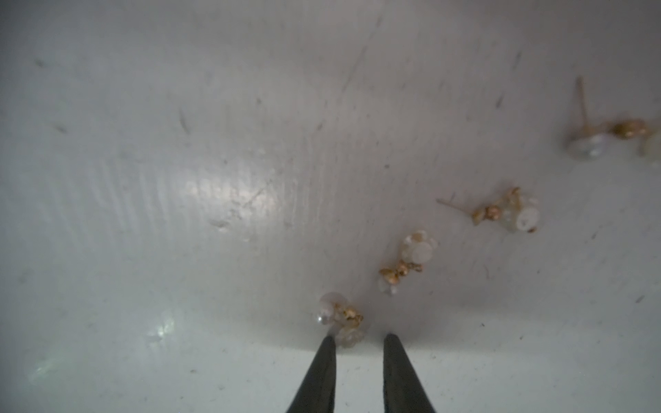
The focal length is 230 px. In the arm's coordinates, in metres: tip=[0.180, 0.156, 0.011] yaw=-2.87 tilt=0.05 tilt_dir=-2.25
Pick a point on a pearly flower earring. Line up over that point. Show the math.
Pearly flower earring: at (336, 313)
Where the gripper would land: (350, 345)
Error right in the picture ≈ -0.006 m
Error up in the picture ≈ 0.017 m
Picture right, in the arm's axes = (cos(yaw), sin(yaw)) = (cos(-2.87), sin(-2.87)) = (-0.963, -0.268)
Picture up, in the arm's axes = (-sin(yaw), cos(yaw)) = (0.268, -0.963)
Move = error right · picture right + error up · picture up = -0.006 · (-0.963, -0.268) + 0.017 · (0.268, -0.963) = (0.010, -0.015) m
New position = tip + move = (0.180, 0.156) + (0.010, -0.015) = (0.190, 0.141) m
Length of the move = √(0.010² + (-0.015)²) = 0.018 m
Lined up before moving (within 0.02 m)? 0.018 < 0.02, so yes
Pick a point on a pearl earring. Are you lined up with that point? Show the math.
Pearl earring: at (418, 245)
Where the gripper would land: (350, 345)
Error right in the picture ≈ 0.021 m
Error up in the picture ≈ 0.045 m
Picture right, in the arm's axes = (cos(yaw), sin(yaw)) = (cos(-2.87), sin(-2.87)) = (-0.963, -0.268)
Picture up, in the arm's axes = (-sin(yaw), cos(yaw)) = (0.268, -0.963)
Move = error right · picture right + error up · picture up = 0.021 · (-0.963, -0.268) + 0.045 · (0.268, -0.963) = (-0.008, -0.049) m
New position = tip + move = (0.180, 0.156) + (-0.008, -0.049) = (0.172, 0.107) m
Length of the move = √((-0.008)² + (-0.049)²) = 0.050 m
Lined up (within 0.02 m)? 0.050 ≥ 0.02, so no
